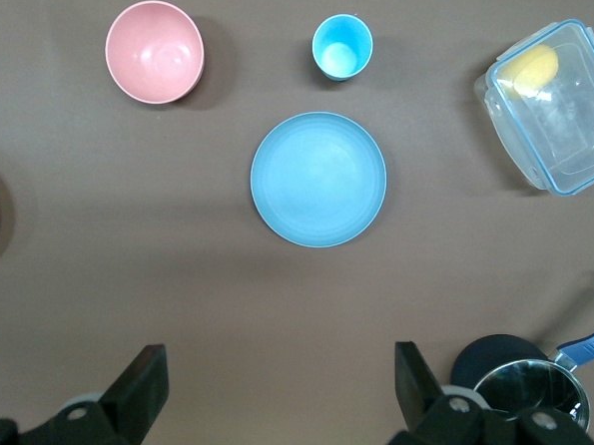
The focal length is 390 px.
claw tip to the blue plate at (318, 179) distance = 43.9 centimetres
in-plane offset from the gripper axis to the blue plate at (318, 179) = 3.2 centimetres right, then 5.3 centimetres up
